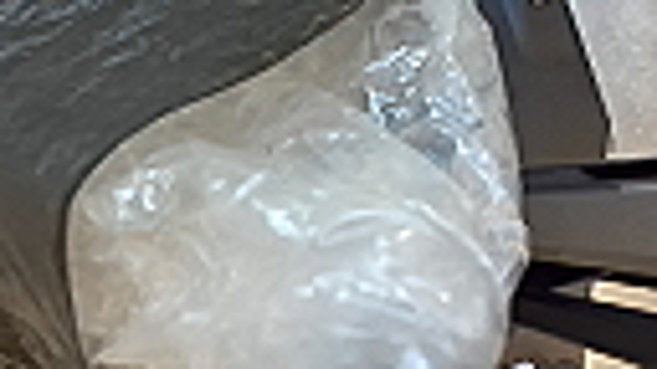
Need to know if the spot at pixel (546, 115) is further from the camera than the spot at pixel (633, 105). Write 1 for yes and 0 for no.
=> 0
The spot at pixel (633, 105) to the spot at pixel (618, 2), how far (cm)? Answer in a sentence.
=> The straight-line distance between the spot at pixel (633, 105) and the spot at pixel (618, 2) is 24 centimeters.
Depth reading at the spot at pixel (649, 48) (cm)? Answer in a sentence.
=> Looking through the camera, the spot at pixel (649, 48) is about 109 centimeters away.
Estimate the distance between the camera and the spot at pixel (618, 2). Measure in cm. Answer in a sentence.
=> The range from the camera to the spot at pixel (618, 2) is 106 centimeters.
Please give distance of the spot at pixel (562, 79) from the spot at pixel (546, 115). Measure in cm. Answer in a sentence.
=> Measured point to point, the spot at pixel (562, 79) and the spot at pixel (546, 115) are 5 centimeters apart.
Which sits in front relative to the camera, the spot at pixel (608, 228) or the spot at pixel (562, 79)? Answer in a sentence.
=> When the spot at pixel (608, 228) and the spot at pixel (562, 79) are compared by distance to the camera, the closer is the spot at pixel (608, 228).
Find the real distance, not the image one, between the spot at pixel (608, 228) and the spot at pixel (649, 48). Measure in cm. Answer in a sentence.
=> Between the spot at pixel (608, 228) and the spot at pixel (649, 48), the distance is 116 centimeters.
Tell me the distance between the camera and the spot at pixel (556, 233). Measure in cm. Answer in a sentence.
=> From the viewpoint of this photo, the spot at pixel (556, 233) is 19 centimeters away.
